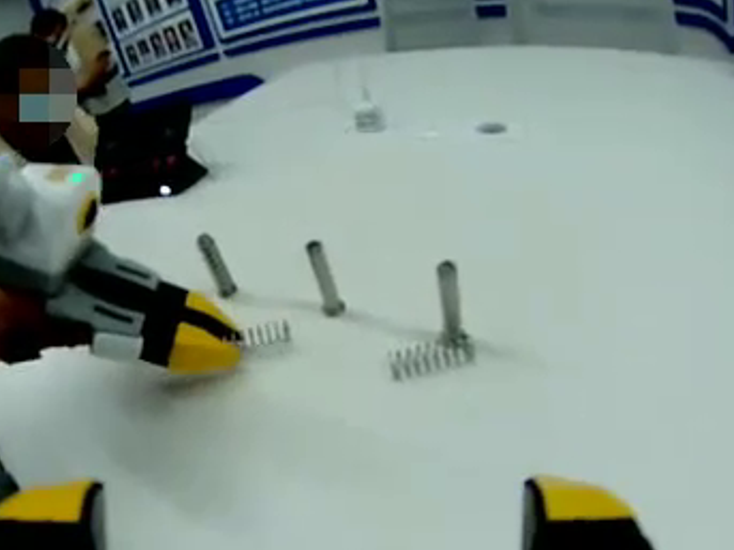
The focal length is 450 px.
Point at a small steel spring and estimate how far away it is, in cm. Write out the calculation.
Pixel: (429, 356)
Edge pixels: (389, 367), (472, 346)
Span in pixels = √((472 − 389)² + (367 − 346)²) = 86 px
True span ≈ 5.2 cm
Depth = focal length × true span / span in pixels = 450 × 5.2 / 86 = 27.2 cm
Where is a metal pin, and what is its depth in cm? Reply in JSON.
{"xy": [334, 307], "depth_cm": 31.9}
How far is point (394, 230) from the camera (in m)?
0.388
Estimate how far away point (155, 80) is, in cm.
321.5
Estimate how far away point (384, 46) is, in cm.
217.7
